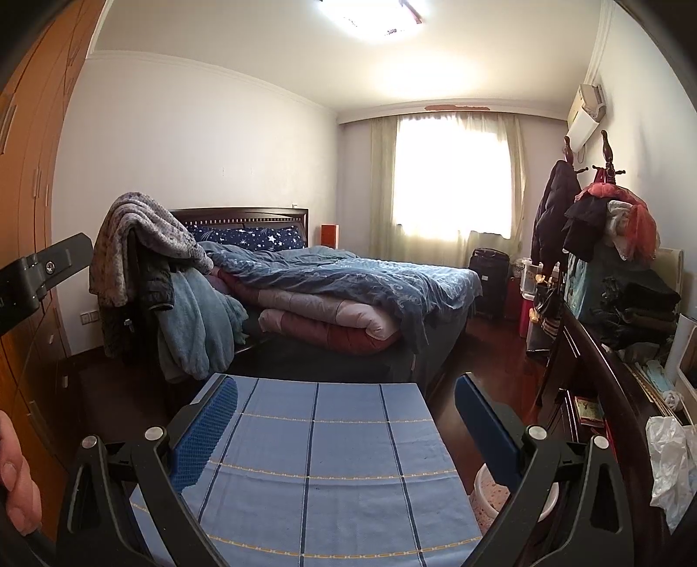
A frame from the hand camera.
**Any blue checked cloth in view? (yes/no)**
yes

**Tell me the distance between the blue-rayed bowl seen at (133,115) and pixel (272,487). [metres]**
no blue-rayed bowl in this image

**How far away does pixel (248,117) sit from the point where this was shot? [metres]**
2.23 m

